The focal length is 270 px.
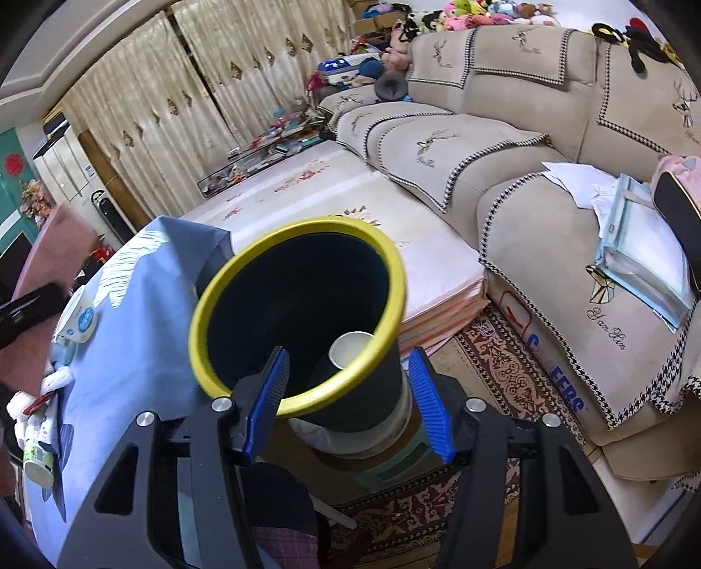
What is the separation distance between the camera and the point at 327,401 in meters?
0.177

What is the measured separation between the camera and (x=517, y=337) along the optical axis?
795 millimetres

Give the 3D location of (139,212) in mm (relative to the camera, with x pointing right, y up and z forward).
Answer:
(-2235, 793, 2163)

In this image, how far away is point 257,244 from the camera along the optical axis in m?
0.330

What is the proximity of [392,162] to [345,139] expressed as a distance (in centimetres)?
72.4

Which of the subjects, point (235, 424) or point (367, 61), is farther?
point (367, 61)

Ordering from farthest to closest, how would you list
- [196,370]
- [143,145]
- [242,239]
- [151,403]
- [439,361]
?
[143,145]
[242,239]
[439,361]
[196,370]
[151,403]

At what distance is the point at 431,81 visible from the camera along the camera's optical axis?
1.298 metres

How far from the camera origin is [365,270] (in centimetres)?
32.3

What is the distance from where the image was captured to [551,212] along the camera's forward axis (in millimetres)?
485

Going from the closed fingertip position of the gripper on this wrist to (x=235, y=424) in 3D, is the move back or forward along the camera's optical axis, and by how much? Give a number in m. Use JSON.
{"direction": "back", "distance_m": 0.062}

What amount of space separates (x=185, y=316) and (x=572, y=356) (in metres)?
0.717

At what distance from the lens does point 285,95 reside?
2.158 metres

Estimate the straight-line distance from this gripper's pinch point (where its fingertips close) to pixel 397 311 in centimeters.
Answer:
8.5

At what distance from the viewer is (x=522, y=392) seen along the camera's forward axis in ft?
2.204

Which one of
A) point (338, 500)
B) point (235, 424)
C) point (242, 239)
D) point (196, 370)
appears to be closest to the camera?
point (235, 424)

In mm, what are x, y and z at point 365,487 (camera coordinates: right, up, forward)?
(52, -601, 639)

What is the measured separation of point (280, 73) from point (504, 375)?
291.4cm

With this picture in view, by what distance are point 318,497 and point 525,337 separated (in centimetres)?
81.5

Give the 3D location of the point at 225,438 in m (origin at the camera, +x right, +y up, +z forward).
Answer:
(-0.034, -0.042, 0.061)

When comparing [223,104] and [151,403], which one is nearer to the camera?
[151,403]

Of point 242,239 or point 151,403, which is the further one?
point 242,239

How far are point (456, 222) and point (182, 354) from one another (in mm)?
850

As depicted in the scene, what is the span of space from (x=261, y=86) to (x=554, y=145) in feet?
8.463

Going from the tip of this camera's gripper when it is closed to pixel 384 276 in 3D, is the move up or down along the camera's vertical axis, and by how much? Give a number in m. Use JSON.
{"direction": "up", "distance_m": 0.047}

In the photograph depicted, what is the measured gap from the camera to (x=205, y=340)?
262 mm

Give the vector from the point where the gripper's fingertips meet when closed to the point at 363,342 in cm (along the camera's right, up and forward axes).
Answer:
(2.1, -4.6, 25.7)
